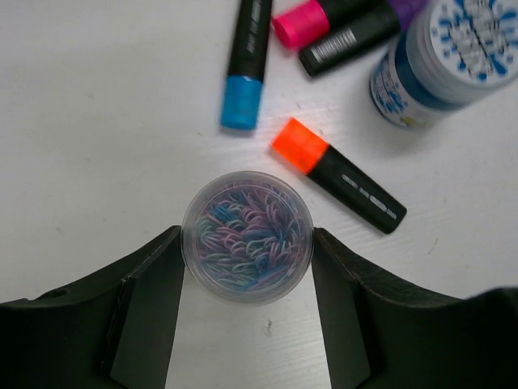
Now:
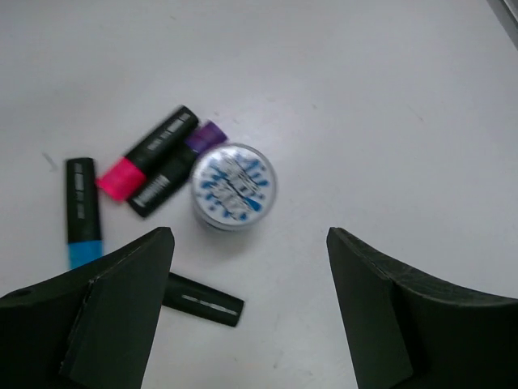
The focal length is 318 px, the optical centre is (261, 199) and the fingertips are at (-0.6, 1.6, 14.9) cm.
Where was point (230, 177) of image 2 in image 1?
[476, 22]
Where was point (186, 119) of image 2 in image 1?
out of view
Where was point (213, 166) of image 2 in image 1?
[458, 1]
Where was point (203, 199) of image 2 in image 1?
[438, 39]
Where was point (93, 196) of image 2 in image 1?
[265, 33]
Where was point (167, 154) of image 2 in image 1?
[363, 7]
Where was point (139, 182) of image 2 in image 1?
[321, 33]
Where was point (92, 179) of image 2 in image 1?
[269, 14]
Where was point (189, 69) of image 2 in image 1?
out of view
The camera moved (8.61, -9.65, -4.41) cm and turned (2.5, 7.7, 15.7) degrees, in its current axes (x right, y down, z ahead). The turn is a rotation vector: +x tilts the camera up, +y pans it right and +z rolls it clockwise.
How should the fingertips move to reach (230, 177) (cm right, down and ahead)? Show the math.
Same point in image 1: (476, 22)
Lens distortion: small
With the camera's turn undone = (476, 22) rotated by (-2.5, -7.7, -15.7) degrees = (367, 9)
Disparity in y = 9 - 177 = -168 px
Pixels from centre = 9 - 199 = -190 px
Depth = (focal length * move down - pixels from centre * move ahead) / disparity = (318 * (-9.65) - (-190) * (-4.41)) / (-168) = (-3068.7 - 837.9) / (-168) = -3906.6 / (-168) = 23.3 cm
Right of the camera = (x - centre x) * depth / focal length = (230 - 261) * 23.3 / 318 = -2.3 cm
Down from the camera = (y - centre y) * depth / focal length = (177 - 199) * 23.3 / 318 = -1.6 cm
From the fingertips = (right, down, depth) - fingertips = (-2.3, -1.6, 23.3) - (-0.6, 1.6, 14.9) = (-1.7, -3.2, 8.4) cm
Between the fingers? no
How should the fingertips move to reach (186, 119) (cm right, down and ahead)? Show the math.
Same point in image 1: out of view, so can't triangulate
Estimated depth ~ 28.9 cm
Right of the camera = (x - centre x) * depth / focal length = (186 - 261) * 28.9 / 318 = -6.8 cm
Down from the camera = (y - centre y) * depth / focal length = (119 - 199) * 28.9 / 318 = -7.3 cm
From the fingertips = (right, down, depth) - fingertips = (-6.8, -7.3, 28.9) - (-0.6, 1.6, 14.9) = (-6.2, -8.9, 14.0) cm
Between the fingers? no
